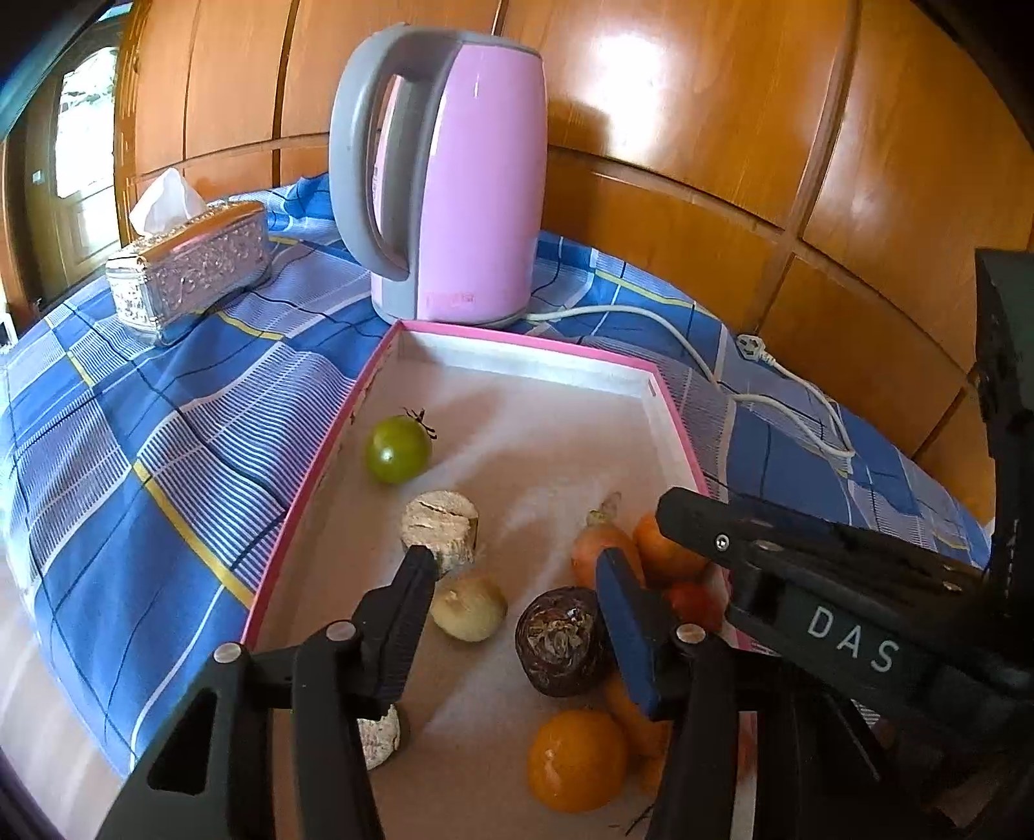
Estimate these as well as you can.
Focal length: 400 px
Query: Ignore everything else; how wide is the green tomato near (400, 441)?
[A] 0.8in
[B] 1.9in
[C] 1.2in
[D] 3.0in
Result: [C] 1.2in
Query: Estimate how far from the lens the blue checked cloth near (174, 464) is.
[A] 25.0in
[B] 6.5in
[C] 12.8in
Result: [B] 6.5in
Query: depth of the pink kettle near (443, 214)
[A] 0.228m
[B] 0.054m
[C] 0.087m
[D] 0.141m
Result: [A] 0.228m
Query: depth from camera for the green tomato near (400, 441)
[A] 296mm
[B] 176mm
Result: [B] 176mm
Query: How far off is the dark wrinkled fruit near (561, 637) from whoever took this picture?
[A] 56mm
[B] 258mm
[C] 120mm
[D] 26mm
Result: [C] 120mm
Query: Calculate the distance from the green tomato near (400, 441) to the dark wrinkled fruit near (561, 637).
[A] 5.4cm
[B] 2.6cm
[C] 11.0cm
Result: [C] 11.0cm
